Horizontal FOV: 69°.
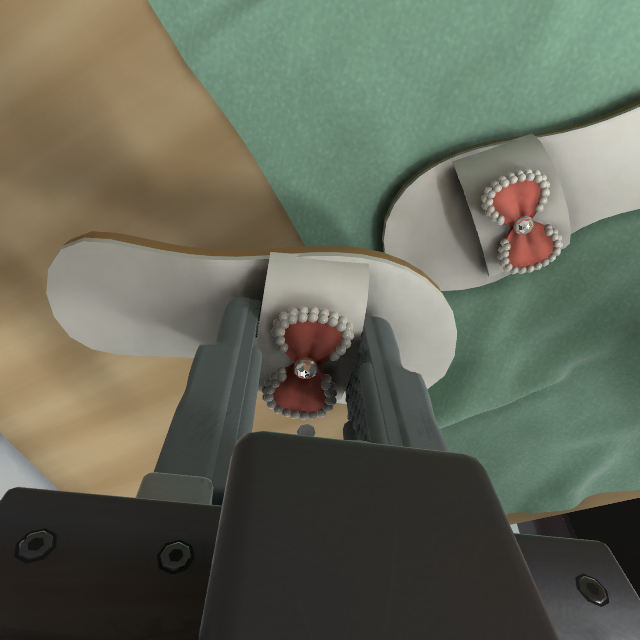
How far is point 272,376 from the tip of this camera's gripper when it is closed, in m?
0.02

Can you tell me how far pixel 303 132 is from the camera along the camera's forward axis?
0.664 ft

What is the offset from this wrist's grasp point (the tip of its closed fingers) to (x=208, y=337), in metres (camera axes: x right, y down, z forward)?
(-0.034, -0.001, 0.006)

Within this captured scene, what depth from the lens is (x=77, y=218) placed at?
0.23 meters

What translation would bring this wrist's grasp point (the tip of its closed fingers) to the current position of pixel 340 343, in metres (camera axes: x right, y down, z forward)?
(0.011, -0.001, -0.021)

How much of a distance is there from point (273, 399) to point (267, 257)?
0.05m

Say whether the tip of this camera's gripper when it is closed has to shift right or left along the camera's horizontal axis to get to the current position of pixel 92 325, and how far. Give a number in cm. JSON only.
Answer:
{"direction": "left", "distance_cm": 7.3}

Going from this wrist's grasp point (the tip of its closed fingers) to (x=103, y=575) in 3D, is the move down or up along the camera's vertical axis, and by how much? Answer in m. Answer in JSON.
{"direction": "down", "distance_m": 0.025}

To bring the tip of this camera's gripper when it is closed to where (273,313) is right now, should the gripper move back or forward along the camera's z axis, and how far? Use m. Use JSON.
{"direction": "back", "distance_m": 0.019}

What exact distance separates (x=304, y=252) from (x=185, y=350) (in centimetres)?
5.6

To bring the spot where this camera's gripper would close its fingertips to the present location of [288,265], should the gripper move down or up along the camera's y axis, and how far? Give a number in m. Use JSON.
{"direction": "up", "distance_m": 0.025}

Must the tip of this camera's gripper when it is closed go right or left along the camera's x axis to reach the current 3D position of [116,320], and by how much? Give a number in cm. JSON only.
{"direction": "left", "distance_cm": 6.5}

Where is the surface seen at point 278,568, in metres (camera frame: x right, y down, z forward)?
(-0.004, 0.022, 0.041)

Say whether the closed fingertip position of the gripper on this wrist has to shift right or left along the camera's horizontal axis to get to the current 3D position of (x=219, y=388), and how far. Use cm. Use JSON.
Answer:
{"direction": "left", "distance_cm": 1.8}

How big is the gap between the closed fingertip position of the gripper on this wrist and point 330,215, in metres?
0.09

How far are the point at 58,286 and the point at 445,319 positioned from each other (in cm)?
13.1

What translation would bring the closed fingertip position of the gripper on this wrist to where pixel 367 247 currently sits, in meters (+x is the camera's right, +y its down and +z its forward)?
(0.028, -0.043, 0.067)

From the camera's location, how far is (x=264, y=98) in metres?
0.20

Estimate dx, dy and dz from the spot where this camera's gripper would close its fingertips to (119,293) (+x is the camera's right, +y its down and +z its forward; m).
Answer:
(-0.062, -0.016, -0.004)

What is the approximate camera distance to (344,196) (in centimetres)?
21.4
